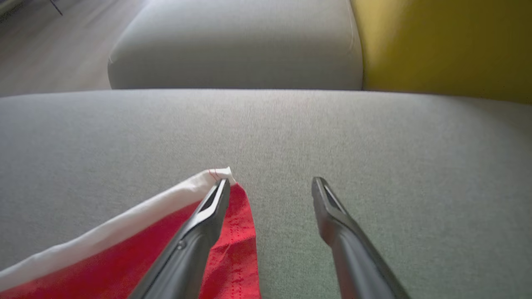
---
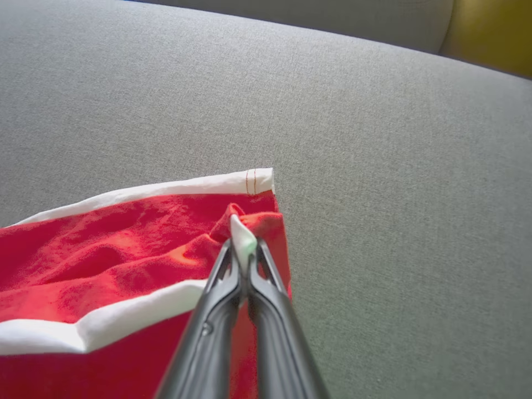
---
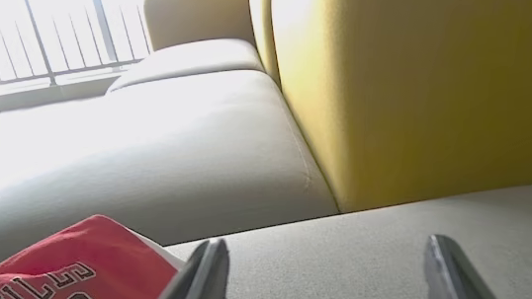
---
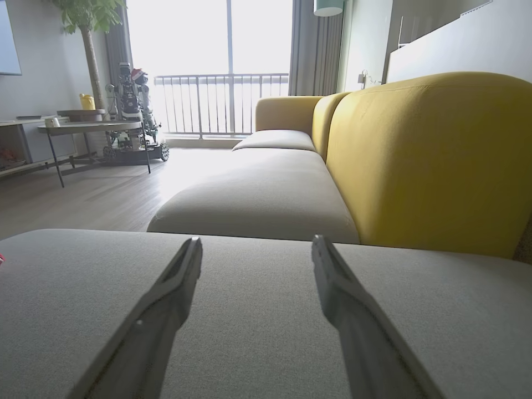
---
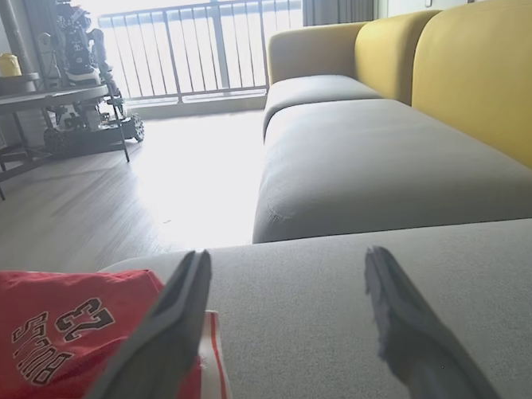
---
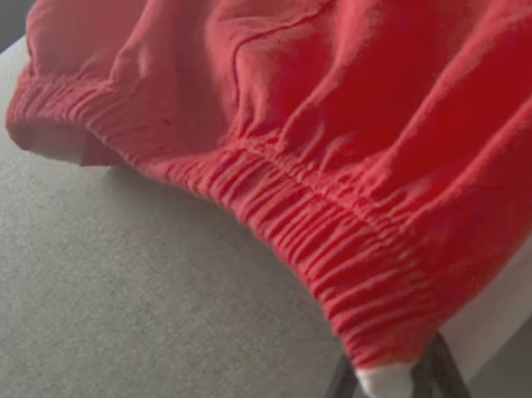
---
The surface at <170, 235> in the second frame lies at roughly 17.1 cm from the camera.
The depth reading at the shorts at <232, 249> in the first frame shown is 15.9 cm.
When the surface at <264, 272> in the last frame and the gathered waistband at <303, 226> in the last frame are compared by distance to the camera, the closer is the gathered waistband at <303, 226> in the last frame.
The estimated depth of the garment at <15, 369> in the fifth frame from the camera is 24.4 cm.
